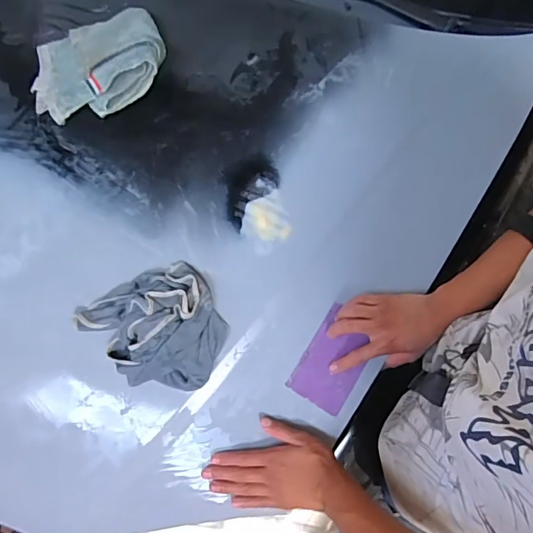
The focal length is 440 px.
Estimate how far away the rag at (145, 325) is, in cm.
61.8
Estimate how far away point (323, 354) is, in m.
0.63
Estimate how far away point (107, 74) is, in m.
0.73
